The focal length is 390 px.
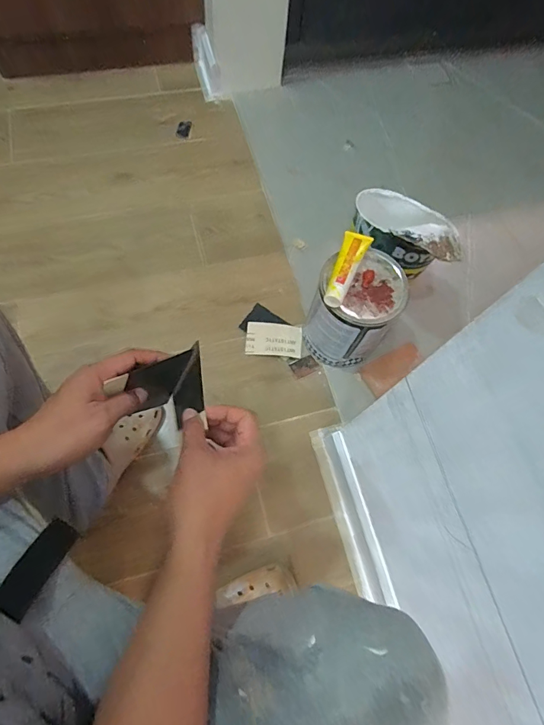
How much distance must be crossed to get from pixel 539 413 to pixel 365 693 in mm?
242

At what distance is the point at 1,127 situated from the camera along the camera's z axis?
1.030 meters

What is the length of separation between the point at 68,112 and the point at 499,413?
137.6 centimetres

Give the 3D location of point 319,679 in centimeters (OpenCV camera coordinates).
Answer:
(3.6, 24.3, 30.1)

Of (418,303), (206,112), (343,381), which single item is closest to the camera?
(343,381)

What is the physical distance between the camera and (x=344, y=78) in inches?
46.45

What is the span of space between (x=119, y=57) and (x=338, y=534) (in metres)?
1.403

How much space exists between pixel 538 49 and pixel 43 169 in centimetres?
148.3

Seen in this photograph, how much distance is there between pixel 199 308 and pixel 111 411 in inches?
21.47

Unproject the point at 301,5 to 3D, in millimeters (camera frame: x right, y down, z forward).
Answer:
(79, -966, 1061)

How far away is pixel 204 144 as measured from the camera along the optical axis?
3.541ft

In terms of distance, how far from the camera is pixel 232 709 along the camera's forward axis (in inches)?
11.95

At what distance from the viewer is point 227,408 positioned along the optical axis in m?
0.408

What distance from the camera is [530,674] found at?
1.108 feet

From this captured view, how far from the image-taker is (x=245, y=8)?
1.066 m

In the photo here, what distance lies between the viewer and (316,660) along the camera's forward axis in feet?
1.017

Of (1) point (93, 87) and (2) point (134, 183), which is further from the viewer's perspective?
(1) point (93, 87)

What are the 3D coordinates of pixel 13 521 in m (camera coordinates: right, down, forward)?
(-0.242, 0.149, 0.368)

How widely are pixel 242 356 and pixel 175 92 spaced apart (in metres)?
0.896

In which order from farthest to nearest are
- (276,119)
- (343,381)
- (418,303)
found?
1. (276,119)
2. (418,303)
3. (343,381)

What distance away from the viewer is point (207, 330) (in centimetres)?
86.3

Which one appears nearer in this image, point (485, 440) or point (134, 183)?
point (485, 440)

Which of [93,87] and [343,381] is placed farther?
[93,87]
